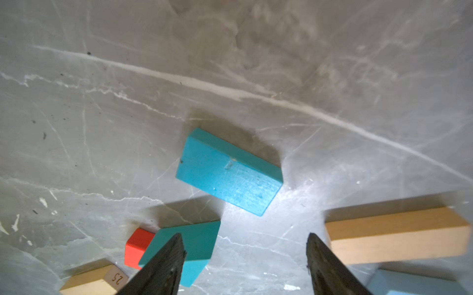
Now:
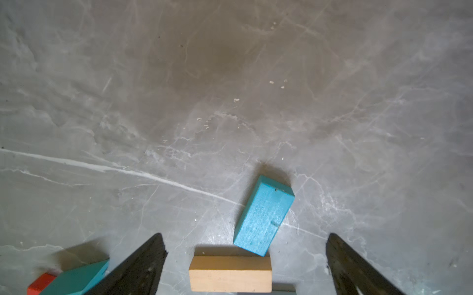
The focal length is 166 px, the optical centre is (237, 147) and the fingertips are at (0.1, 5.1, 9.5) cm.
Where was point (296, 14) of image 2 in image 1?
out of view
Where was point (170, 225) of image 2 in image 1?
[316, 187]
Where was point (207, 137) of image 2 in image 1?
[444, 43]
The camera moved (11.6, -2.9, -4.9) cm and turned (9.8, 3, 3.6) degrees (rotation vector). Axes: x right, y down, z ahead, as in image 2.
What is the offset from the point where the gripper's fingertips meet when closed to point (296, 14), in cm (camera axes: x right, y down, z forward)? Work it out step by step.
Match in image 1: out of view, so can't triangulate
Estimated depth ≈ 11.6 cm
Right of the camera ≈ 4.1 cm
Down from the camera ≈ -8.7 cm
Offset = (right, down, depth) − fingertips = (4.1, -8.7, 11.6) − (0.1, 5.1, 9.5) = (4.0, -13.8, 2.1) cm
If I closed now, would that point be between the fingertips? no
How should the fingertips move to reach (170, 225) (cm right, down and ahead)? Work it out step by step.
Match in image 1: (316, 187)
Lens distortion: small
Without the rotation = (316, 187) rotated by (-9.8, -3, -3.6) degrees = (313, 212)
Shift in x = 313 − 170 = 143 px
Pixels from centre = 313 − 237 = 76 px
Depth = (focal length × move right − pixels from centre × move ahead) / shift = (166 × 11.6 − 76 × (-4.9)) / 143 = (1925.6 − (-372.4)) / 143 = 2298 / 143 = 16.1 cm
Right of the camera ≈ -6.5 cm
Down from the camera ≈ 7.1 cm
Offset = (right, down, depth) − fingertips = (-6.5, 7.1, 16.1) − (0.1, 5.1, 9.5) = (-6.6, 2.0, 6.6) cm
If I closed now, would that point be between the fingertips? no
